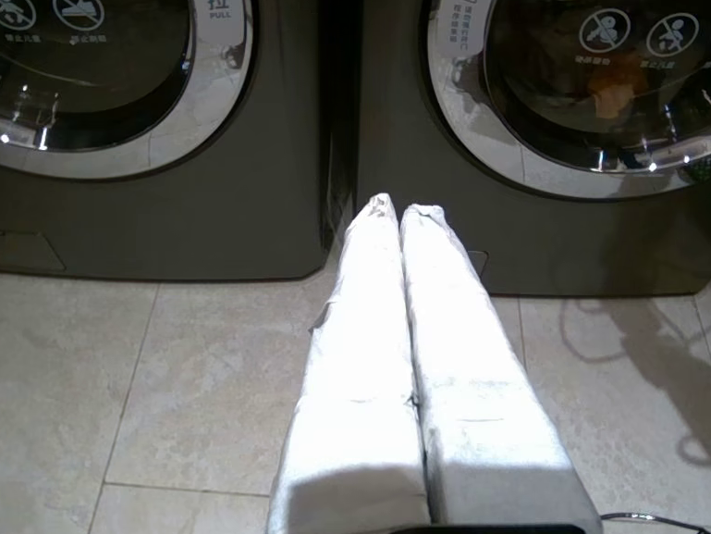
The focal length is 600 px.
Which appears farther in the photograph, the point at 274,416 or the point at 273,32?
the point at 274,416

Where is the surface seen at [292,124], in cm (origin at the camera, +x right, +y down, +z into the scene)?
(-8.5, -19.0, 80.4)

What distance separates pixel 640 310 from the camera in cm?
110.1

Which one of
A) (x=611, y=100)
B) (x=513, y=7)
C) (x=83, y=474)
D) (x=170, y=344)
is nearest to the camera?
(x=513, y=7)

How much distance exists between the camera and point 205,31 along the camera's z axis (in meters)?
0.667

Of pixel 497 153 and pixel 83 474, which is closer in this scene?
pixel 497 153

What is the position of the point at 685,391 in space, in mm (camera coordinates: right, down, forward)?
(550, 208, 1015)

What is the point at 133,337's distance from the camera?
104.6cm

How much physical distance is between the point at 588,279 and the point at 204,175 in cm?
66.3

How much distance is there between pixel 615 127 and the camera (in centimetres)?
78.3

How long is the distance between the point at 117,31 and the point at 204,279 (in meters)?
0.504

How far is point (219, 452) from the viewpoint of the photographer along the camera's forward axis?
940 mm

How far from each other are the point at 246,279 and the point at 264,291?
4.1 cm

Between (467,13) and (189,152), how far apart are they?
402 mm

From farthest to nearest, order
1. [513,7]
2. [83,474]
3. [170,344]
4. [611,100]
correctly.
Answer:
[170,344], [83,474], [611,100], [513,7]

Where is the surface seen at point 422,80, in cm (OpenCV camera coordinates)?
(7.8, -22.1, 71.9)

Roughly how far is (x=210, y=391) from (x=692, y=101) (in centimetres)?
81.2

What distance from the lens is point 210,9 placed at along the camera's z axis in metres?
0.647

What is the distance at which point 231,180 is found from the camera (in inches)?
34.52

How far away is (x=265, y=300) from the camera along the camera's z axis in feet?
3.589

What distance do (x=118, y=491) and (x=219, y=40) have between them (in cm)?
66.9

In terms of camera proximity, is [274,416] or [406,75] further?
[274,416]

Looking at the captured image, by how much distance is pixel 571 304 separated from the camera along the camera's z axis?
110.5cm
